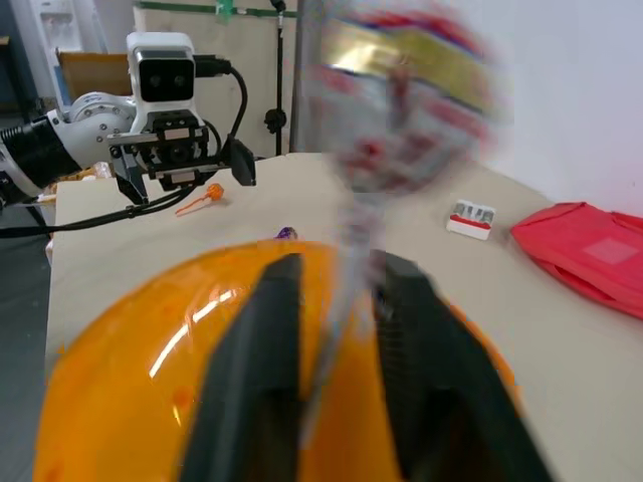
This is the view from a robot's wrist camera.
<question>Can you measure pixel (184,91) to the orange-sticked lollipop seen at (205,197)?
A: 34.1 centimeters
B: 17.9 centimeters</question>
<answer>A</answer>
<question>Can you measure pixel (287,265) to pixel (607,320)?
A: 50.2 centimeters
B: 86.0 centimeters</question>
<answer>A</answer>
<question>Can you measure pixel (228,342) to pixel (137,74)?
A: 28.3 centimeters
B: 43.3 centimeters</question>
<answer>A</answer>
<question>Can you measure pixel (151,74) to pixel (31,185)?
A: 8.5 centimeters
B: 15.1 centimeters</question>
<answer>B</answer>
<question>How far is pixel (184,91) from where the picture was taken?
A: 17.5 centimeters
B: 31.3 centimeters</question>
<answer>B</answer>
<question>Which is the more distant of the orange-sticked lollipop seen at (205,197) and pixel (228,342)?
A: pixel (228,342)
B: the orange-sticked lollipop seen at (205,197)</question>
<answer>B</answer>
